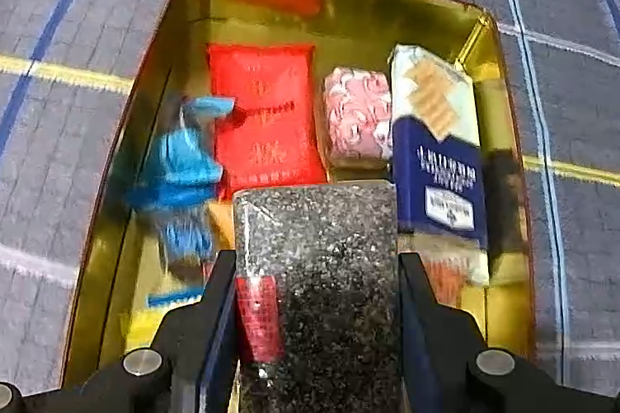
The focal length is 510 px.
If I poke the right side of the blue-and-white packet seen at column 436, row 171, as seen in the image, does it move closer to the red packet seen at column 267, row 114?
Yes
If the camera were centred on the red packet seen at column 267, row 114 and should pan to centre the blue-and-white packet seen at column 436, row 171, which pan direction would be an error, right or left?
Left
